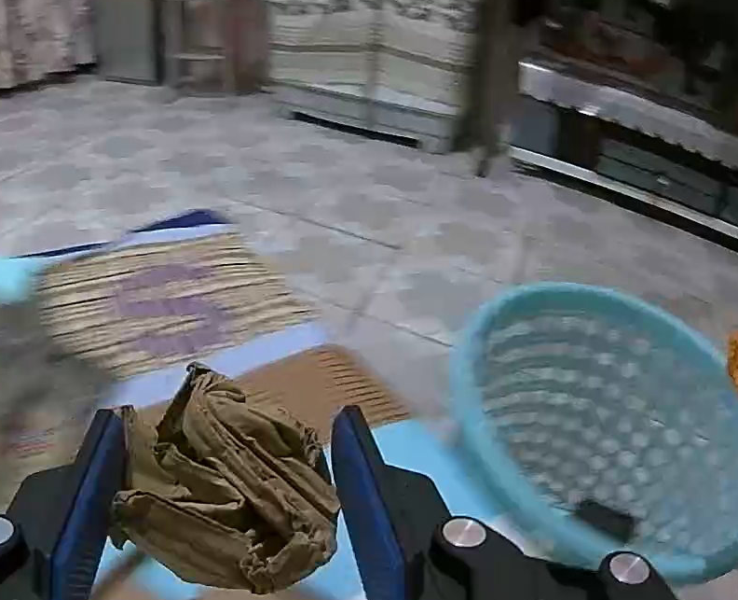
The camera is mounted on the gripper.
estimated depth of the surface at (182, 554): 10 cm
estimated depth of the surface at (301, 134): 206 cm
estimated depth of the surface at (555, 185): 201 cm
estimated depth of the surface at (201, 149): 183 cm
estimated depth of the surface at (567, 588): 7 cm
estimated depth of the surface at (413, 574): 7 cm
